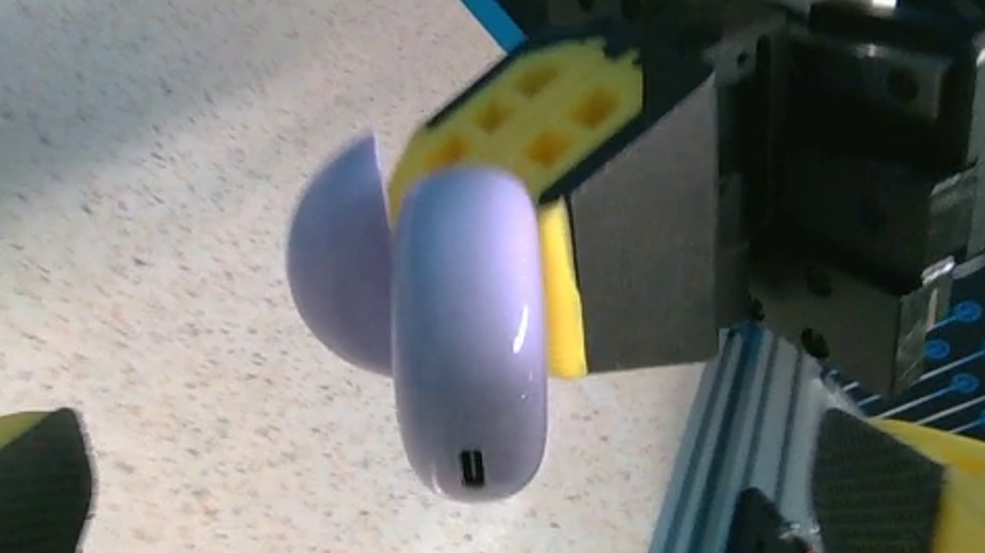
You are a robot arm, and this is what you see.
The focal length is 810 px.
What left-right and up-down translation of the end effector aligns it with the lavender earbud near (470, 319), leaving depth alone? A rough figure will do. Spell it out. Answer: zero centimetres right, one centimetre up
